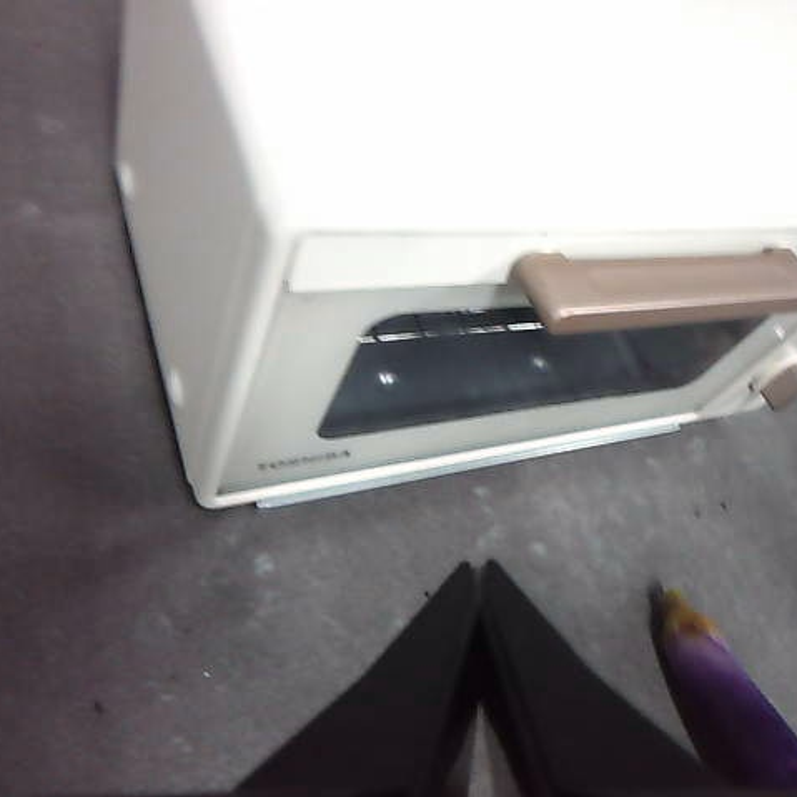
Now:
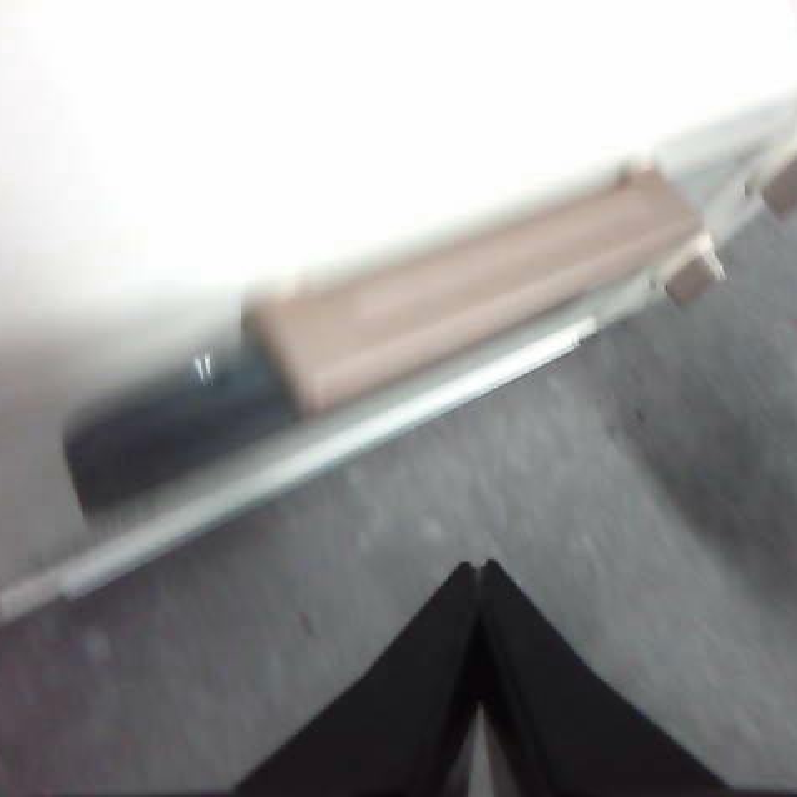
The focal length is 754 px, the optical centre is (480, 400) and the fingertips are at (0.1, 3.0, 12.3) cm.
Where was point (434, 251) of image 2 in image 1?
[638, 259]
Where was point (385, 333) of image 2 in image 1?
[605, 294]
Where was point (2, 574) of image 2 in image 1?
[236, 470]
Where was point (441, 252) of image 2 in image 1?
[643, 261]
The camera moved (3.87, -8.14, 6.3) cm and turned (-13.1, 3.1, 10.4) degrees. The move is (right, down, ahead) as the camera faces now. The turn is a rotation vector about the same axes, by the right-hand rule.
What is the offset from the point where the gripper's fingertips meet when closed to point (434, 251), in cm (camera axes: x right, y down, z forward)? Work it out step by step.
Same point in image 1: (638, 259)
Lens distortion: small
Without the rotation = (638, 259) rotated by (13.1, -3.1, -10.4) degrees = (560, 47)
Shift in y = 47 - 251 = -204 px
Pixels from centre = 47 - 400 = -353 px
Depth = (focal length * move down - pixels from centre * move ahead) / shift = (754 * (-8.14) - (-353) * 6.3) / (-204) = (-6137.56 - (-2223.9)) / (-204) = -3913.66 / (-204) = 19.2 cm
Right of the camera = (x - centre x) * depth / focal length = (434 - 480) * 19.2 / 754 = -1.2 cm
Down from the camera = (y - centre y) * depth / focal length = (251 - 400) * 19.2 / 754 = -3.8 cm
Offset = (right, down, depth) - fingertips = (-1.2, -3.8, 19.2) - (0.1, 3.0, 12.3) = (-1.3, -6.8, 6.9) cm
Between the fingers? no
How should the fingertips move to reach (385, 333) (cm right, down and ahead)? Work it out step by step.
Same point in image 1: (605, 294)
Lens distortion: small
Without the rotation = (605, 294) rotated by (13.1, -3.1, -10.4) degrees = (532, 92)
Shift in y = 92 - 333 = -241 px
Pixels from centre = 92 - 400 = -308 px
Depth = (focal length * move down - pixels from centre * move ahead) / shift = (754 * (-8.14) - (-308) * 6.3) / (-241) = (-6137.56 - (-1940.4)) / (-241) = -4197.16 / (-241) = 17.4 cm
Right of the camera = (x - centre x) * depth / focal length = (385 - 480) * 17.4 / 754 = -2.2 cm
Down from the camera = (y - centre y) * depth / focal length = (333 - 400) * 17.4 / 754 = -1.5 cm
Offset = (right, down, depth) - fingertips = (-2.2, -1.5, 17.4) - (0.1, 3.0, 12.3) = (-2.3, -4.5, 5.1) cm
Between the fingers? no
